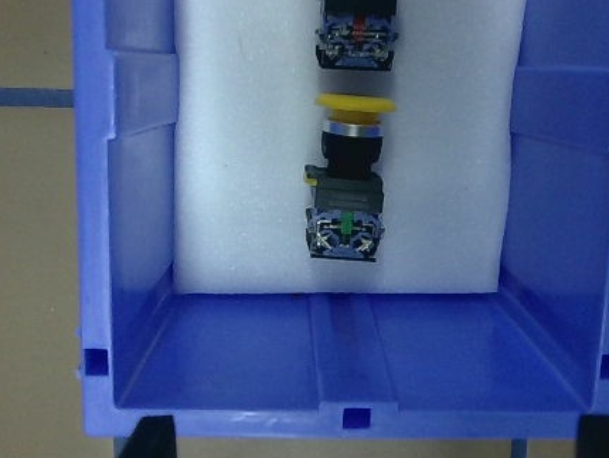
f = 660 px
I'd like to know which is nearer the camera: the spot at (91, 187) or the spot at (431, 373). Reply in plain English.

The spot at (91, 187).

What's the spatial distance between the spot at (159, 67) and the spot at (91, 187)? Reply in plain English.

I get 7.8 centimeters.

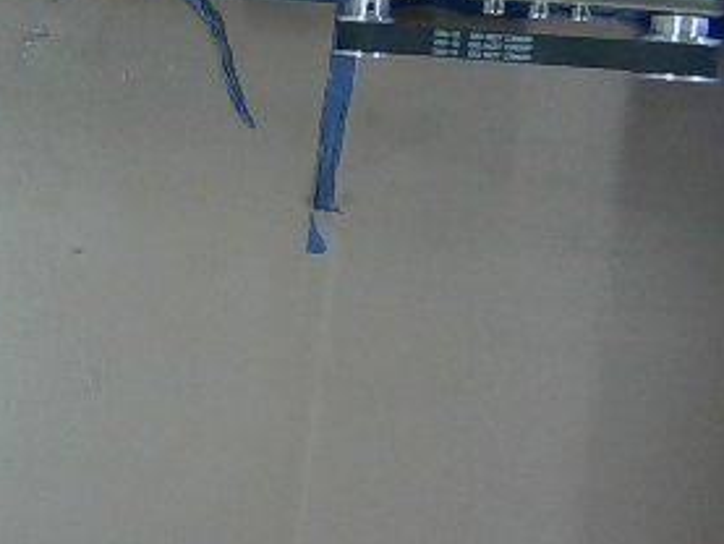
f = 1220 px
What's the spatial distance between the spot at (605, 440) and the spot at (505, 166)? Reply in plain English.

I get 11.7 centimeters.

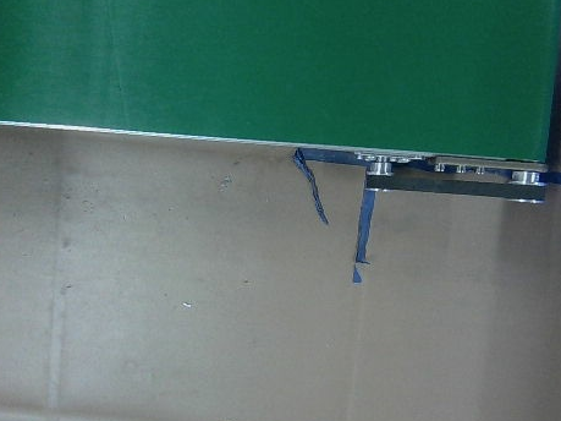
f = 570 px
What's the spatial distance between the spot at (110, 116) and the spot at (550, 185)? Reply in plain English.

I get 34.7 centimeters.

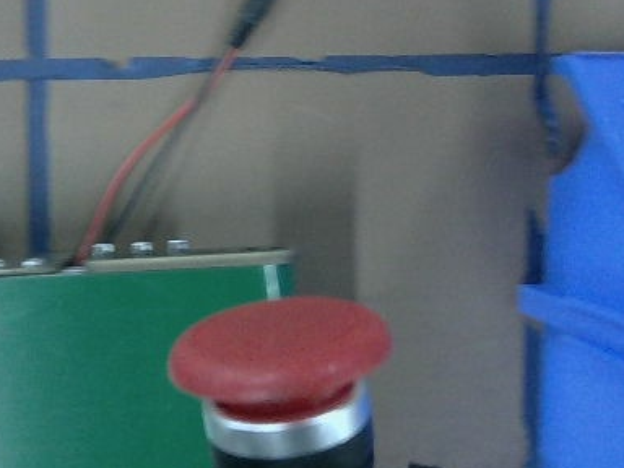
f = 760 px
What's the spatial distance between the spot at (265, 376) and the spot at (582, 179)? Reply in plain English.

I get 25.8 centimeters.

